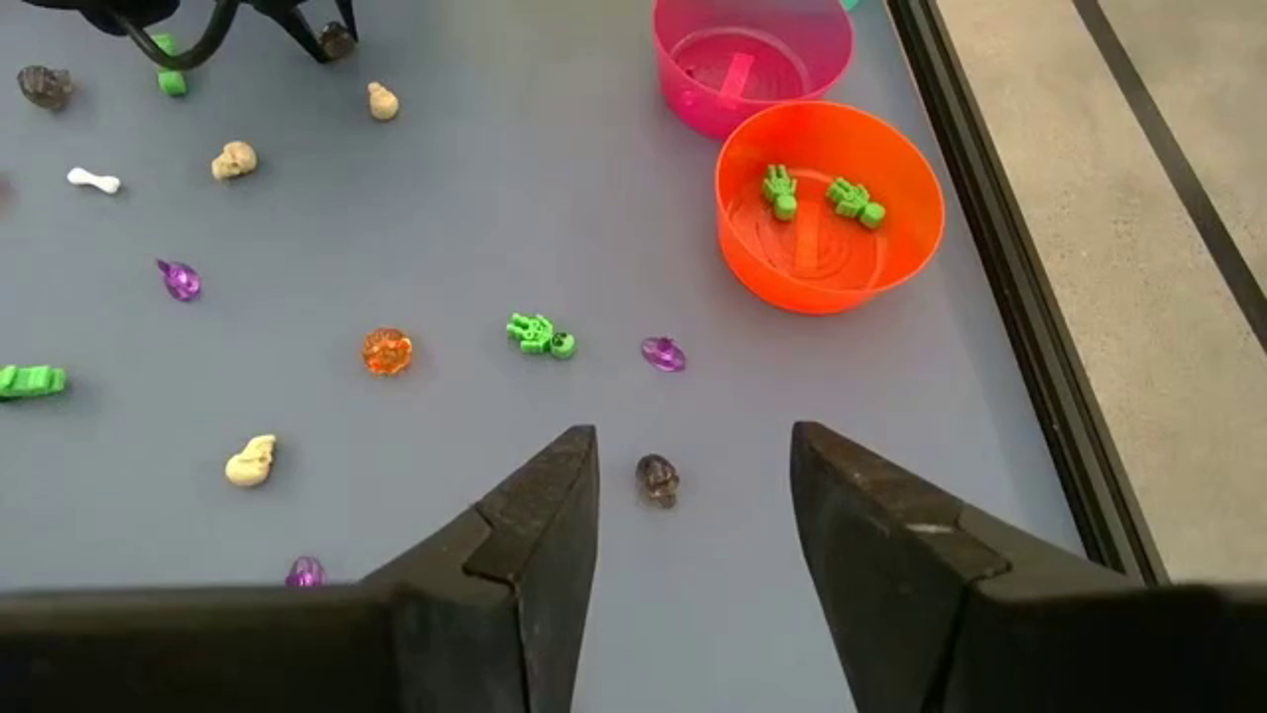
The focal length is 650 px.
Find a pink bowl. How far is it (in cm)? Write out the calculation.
Location: (755, 52)
Endpoints: (660, 69), (846, 69)
Size in the image = 846 − 660 = 186 px
Actual size ≈ 10.8 cm
Distance = focal length × actual size / size in the image = 650 × 10.8 / 186 = 37.7 cm
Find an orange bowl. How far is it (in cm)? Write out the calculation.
Location: (816, 264)
Endpoints: (719, 215), (940, 197)
Size in the image = √((940 − 719)² + (215 − 197)²) = 222 px
Actual size ≈ 11.5 cm
Distance = focal length × actual size / size in the image = 650 × 11.5 / 222 = 33.7 cm
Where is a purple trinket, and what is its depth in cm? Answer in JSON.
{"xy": [662, 353], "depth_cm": 32.9}
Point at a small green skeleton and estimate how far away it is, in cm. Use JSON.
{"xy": [777, 187], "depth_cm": 36.2}
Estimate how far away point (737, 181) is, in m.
0.358
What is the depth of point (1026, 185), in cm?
145.2
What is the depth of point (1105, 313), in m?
1.333
